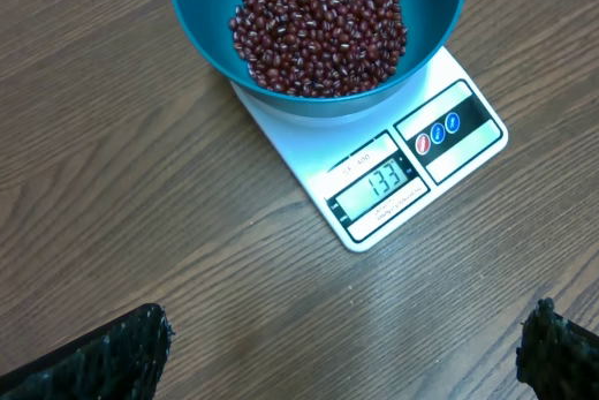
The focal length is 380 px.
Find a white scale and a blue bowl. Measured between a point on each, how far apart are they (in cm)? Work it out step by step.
White scale: pixel (379, 159), depth ≈ 27.3 cm
Blue bowl: pixel (205, 2), depth ≈ 23.4 cm
Difference in the image plane ≈ 14.7 cm
Depth difference = 27.3 − 23.4 = 3.9 cm
Total distance = √(difference in the image plane² + depth difference²) = √(14.7² + 3.9²) = 15.2 cm
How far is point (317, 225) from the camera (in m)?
0.282
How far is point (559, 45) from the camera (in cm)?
31.8
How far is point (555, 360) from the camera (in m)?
0.082
